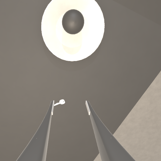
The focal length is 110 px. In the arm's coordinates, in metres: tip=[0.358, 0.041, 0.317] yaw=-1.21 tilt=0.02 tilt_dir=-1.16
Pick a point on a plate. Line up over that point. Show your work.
Plate: at (76, 42)
Where the gripper would land: (65, 62)
Offset right in the picture: about 0.033 m
Offset up in the picture: about 0.062 m
Picture right, in the arm's axes = (cos(yaw), sin(yaw)) = (cos(-1.21), sin(-1.21)) = (0.353, -0.936)
Picture up, in the arm's axes = (-sin(yaw), cos(yaw)) = (0.936, 0.353)
Move = offset right * picture right + offset up * picture up = 0.033 * (0.353, -0.936) + 0.062 * (0.936, 0.353) = (0.070, -0.009) m
Goal = tip + move = (0.358, 0.041) + (0.070, -0.009) = (0.428, 0.032) m
Distance to move = sqrt(0.070^2 + (-0.009)^2) = 0.071 m
Lined up before moving (within 0.02 m)? 0.071 >= 0.02, so no
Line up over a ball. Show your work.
Ball: at (73, 21)
Where the gripper would land: (65, 62)
Offset right in the picture: about 0.013 m
Offset up in the picture: about 0.112 m
Picture right, in the arm's axes = (cos(yaw), sin(yaw)) = (cos(-1.21), sin(-1.21)) = (0.353, -0.936)
Picture up, in the arm's axes = (-sin(yaw), cos(yaw)) = (0.936, 0.353)
Move = offset right * picture right + offset up * picture up = 0.013 * (0.353, -0.936) + 0.112 * (0.936, 0.353) = (0.109, 0.027) m
Goal = tip + move = (0.358, 0.041) + (0.109, 0.027) = (0.467, 0.068) m
Distance to move = sqrt(0.109^2 + 0.027^2) = 0.112 m
Lined up before moving (within 0.02 m)? 0.112 >= 0.02, so no
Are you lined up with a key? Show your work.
Key: at (60, 102)
Where the gripper would land: (65, 62)
Offset right in the picture: about -0.016 m
Offset up in the picture: about -0.152 m
Picture right, in the arm's axes = (cos(yaw), sin(yaw)) = (cos(-1.21), sin(-1.21)) = (0.353, -0.936)
Picture up, in the arm's axes = (-sin(yaw), cos(yaw)) = (0.936, 0.353)
Move = offset right * picture right + offset up * picture up = -0.016 * (0.353, -0.936) + (-0.152) * (0.936, 0.353) = (-0.148, -0.039) m
Goal = tip + move = (0.358, 0.041) + (-0.148, -0.039) = (0.210, 0.002) m
Distance to move = sqrt((-0.148)^2 + (-0.039)^2) = 0.153 m
Lined up (within 0.02 m)? 0.153 >= 0.02, so no
